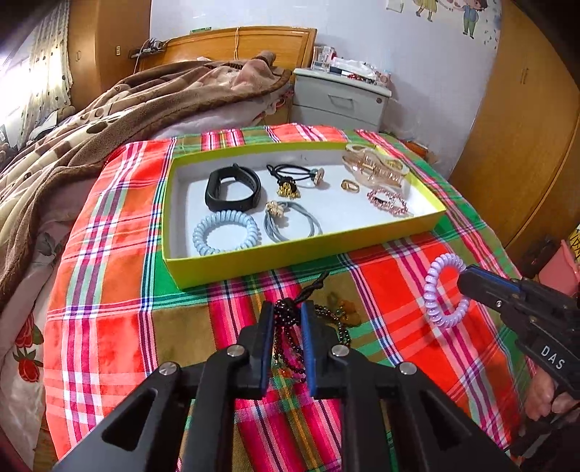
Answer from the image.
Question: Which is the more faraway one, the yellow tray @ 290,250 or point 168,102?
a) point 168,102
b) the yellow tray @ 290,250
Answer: a

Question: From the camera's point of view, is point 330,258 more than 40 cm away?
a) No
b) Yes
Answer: a

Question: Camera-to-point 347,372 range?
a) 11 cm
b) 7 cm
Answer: b

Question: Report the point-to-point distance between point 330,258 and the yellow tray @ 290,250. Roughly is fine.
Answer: 4 cm

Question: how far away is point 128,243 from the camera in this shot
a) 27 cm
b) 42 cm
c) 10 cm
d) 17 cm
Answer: d

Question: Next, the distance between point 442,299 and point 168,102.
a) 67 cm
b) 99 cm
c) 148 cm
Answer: a

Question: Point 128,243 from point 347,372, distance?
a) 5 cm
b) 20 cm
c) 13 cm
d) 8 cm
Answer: b

